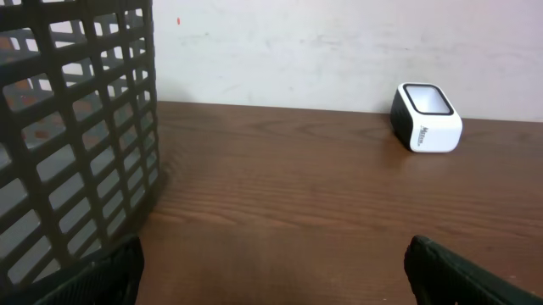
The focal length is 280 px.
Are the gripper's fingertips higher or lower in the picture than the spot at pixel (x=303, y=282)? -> The gripper's fingertips are higher in the picture.
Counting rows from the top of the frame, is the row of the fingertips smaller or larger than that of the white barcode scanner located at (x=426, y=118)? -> The row number is larger for the fingertips.
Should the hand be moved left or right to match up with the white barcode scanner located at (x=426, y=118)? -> right
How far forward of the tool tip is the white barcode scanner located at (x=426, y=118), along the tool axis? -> Roughly 348 millimetres ahead of the tips.
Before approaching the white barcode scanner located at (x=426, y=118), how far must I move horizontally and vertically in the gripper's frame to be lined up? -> It's 244 millimetres right and 70 millimetres down.
